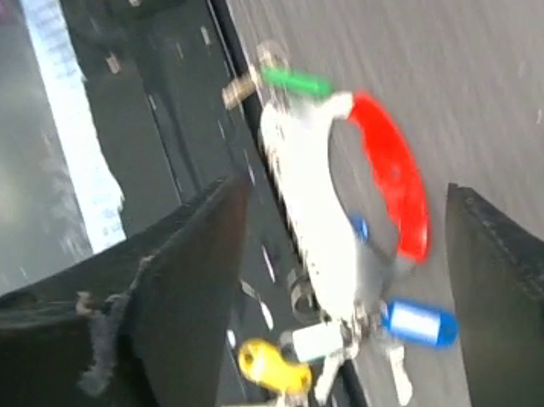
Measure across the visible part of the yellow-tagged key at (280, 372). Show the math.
Actual span ~ 4.9 cm
Edge pixels: (240, 352), (309, 387)
Span in the image = sqrt((309 - 240)**2 + (387 - 352)**2) = 77 px
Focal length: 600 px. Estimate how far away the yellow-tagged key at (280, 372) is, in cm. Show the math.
Depth = focal length * actual span / span in the image = 600 * 4.9 / 77 = 38.2 cm
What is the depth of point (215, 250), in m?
0.121
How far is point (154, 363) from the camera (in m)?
0.085
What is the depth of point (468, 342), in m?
0.124
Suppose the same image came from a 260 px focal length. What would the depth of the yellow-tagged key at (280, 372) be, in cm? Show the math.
Depth = focal length * actual span / span in the image = 260 * 4.9 / 77 = 16.5 cm
